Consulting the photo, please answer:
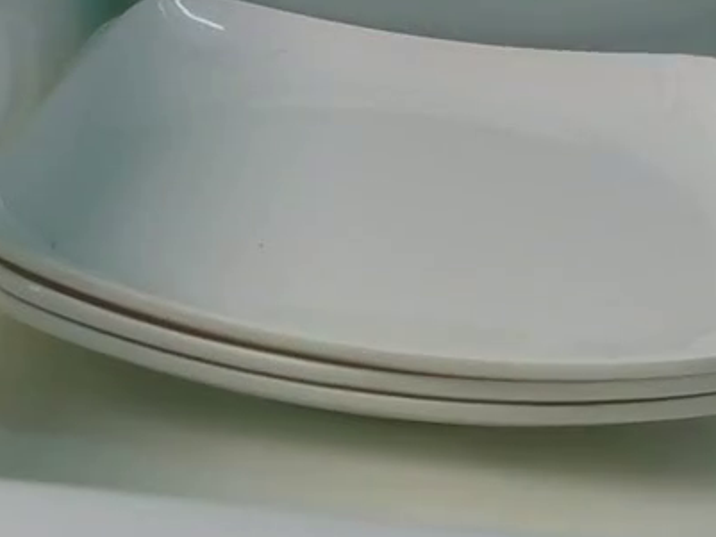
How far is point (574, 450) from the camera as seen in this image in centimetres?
44.7

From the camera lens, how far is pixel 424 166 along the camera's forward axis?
0.578 metres

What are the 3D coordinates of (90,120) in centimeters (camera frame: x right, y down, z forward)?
(-9.1, -5.0, 55.3)

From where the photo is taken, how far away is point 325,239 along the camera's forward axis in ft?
1.723

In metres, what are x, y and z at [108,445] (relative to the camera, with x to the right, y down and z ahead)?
(-0.068, 0.048, 0.432)

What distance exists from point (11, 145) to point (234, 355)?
5.12 inches

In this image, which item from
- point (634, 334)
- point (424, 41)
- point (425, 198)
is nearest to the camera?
point (634, 334)

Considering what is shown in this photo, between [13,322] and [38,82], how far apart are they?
0.316ft

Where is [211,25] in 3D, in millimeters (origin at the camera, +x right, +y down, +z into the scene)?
(-56, -92, 623)

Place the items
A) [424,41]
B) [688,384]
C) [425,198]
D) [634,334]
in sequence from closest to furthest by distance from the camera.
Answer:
1. [688,384]
2. [634,334]
3. [425,198]
4. [424,41]

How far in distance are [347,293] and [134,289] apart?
84 millimetres

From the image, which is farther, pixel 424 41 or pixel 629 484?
pixel 424 41

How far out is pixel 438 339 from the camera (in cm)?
47.0

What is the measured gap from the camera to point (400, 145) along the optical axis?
23.23 inches

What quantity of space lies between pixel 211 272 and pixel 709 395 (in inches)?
6.20

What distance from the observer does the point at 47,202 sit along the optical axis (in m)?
0.500

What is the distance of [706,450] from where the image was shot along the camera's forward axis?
45.3cm

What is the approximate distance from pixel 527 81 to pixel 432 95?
0.121ft

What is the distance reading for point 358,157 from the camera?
0.579 m

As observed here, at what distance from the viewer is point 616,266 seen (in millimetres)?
523

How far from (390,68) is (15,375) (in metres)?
0.226
